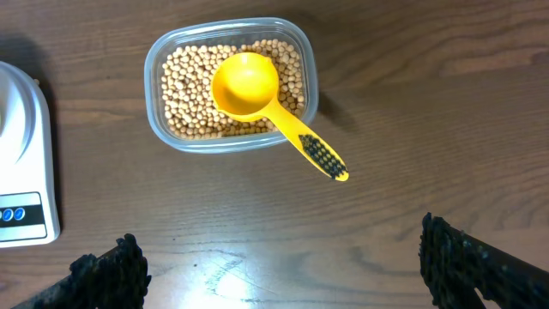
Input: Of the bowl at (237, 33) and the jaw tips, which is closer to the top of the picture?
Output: The bowl at (237, 33) is closer to the top edge than the jaw tips.
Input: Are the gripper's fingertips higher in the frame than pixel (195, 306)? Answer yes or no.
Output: Yes.
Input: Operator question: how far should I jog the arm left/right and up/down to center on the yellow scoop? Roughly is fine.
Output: About 27 mm left and 21 mm up.
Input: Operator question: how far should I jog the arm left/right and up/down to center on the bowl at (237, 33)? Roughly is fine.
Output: About 35 mm left and 65 mm up.
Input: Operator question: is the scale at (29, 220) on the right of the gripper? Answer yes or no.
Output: No
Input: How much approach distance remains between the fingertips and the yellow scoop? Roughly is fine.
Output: 201 mm forward.
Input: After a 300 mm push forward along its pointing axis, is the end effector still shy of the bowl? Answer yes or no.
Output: No
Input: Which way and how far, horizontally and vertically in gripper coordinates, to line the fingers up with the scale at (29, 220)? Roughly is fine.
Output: Move 279 mm left and 130 mm down.
